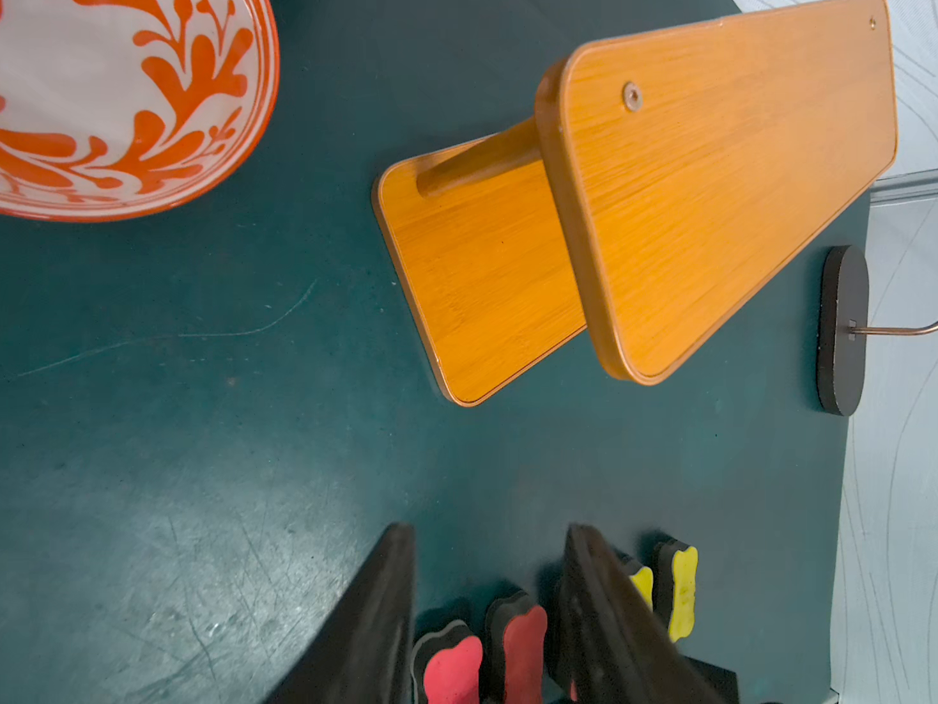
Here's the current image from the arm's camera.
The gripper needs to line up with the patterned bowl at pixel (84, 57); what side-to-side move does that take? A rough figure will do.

left 0.15 metres

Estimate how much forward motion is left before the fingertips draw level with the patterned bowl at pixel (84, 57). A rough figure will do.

0.11 metres

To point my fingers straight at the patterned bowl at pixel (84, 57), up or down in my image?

up

